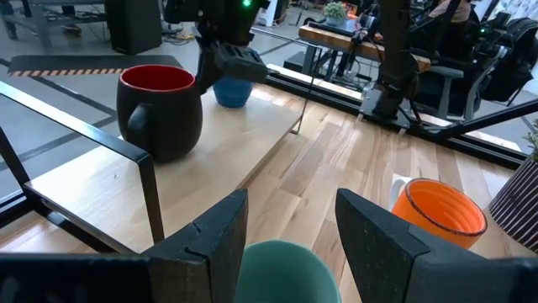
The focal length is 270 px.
1. Set the gripper width for the dark mug at (157,98): how wide is it? Tell me briefly.
Looks like 0.097 m.
2. How far are the dark mug at (157,98) and the teal green ceramic mug at (284,274) from each other? Tell me briefly.
Straight line: 0.227 m.
3. which of the dark mug at (157,98) and the teal green ceramic mug at (284,274) does the camera see from farther away
Tell me briefly.
It's the dark mug.
4. i need the depth for the orange mug at (430,204)
Tell me briefly.
Its depth is about 0.340 m.
